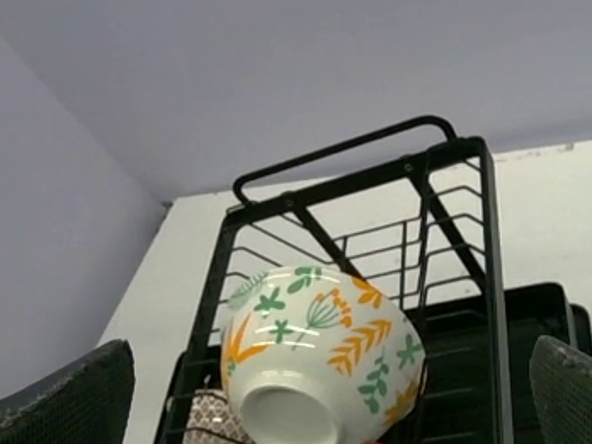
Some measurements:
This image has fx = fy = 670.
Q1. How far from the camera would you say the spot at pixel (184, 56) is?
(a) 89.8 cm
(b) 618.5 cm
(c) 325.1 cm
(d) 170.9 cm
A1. (a) 89.8 cm

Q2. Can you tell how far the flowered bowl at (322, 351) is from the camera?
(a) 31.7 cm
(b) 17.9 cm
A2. (a) 31.7 cm

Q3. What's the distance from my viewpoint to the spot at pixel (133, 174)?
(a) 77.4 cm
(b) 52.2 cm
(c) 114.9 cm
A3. (c) 114.9 cm

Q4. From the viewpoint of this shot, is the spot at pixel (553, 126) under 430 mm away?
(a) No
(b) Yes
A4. (a) No

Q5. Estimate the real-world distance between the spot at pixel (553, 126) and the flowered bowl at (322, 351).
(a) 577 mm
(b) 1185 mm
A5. (a) 577 mm

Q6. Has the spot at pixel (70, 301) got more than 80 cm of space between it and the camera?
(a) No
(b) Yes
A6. (b) Yes

